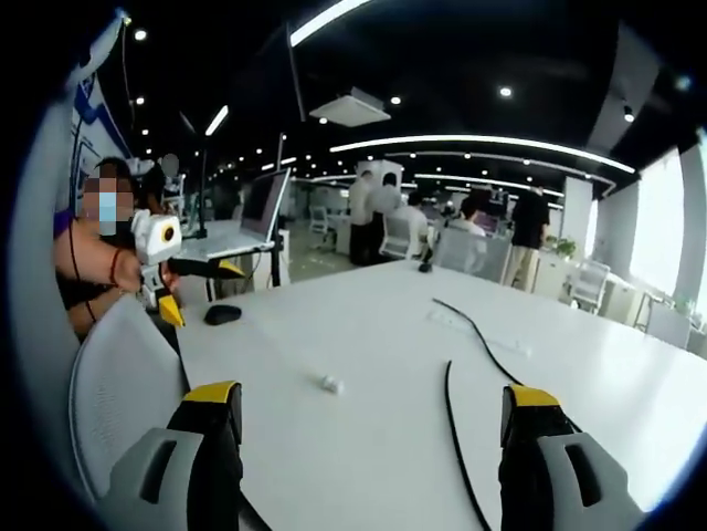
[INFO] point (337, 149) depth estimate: 16 feet
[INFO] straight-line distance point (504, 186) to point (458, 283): 18 feet
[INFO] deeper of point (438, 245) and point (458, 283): Point (438, 245)
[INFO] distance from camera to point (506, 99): 6 feet
